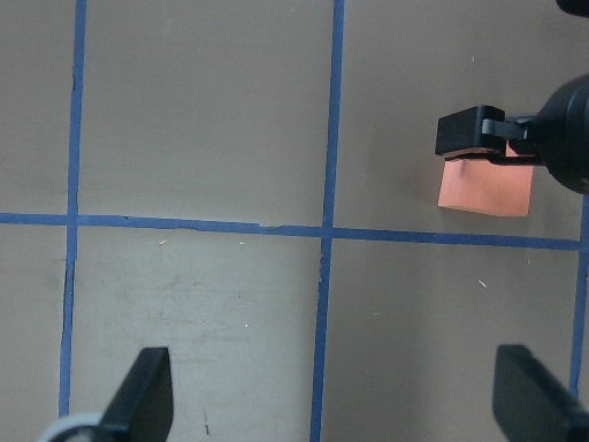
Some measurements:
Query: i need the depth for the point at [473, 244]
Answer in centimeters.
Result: 50 cm or so.
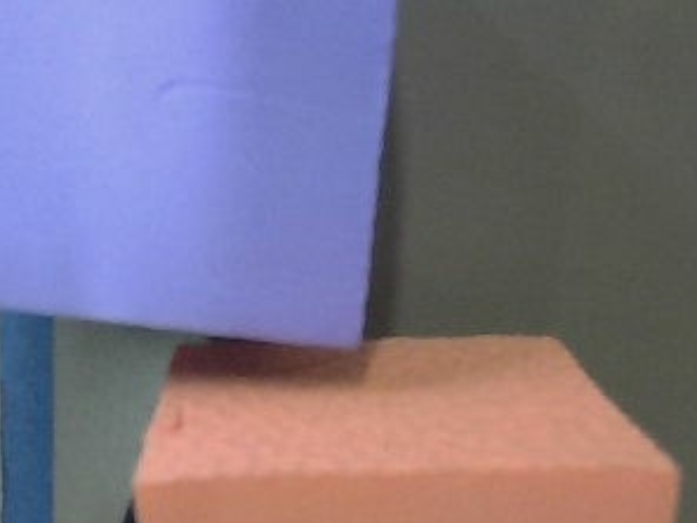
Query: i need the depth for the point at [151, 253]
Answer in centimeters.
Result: 13 cm or so.
